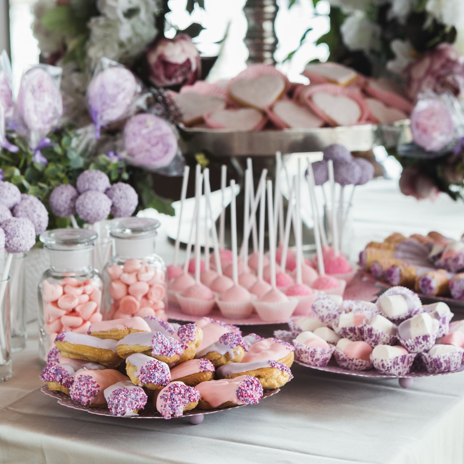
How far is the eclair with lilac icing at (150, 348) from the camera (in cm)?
151.5
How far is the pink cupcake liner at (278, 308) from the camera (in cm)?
181.3
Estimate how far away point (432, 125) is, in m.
2.25
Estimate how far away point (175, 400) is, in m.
1.48
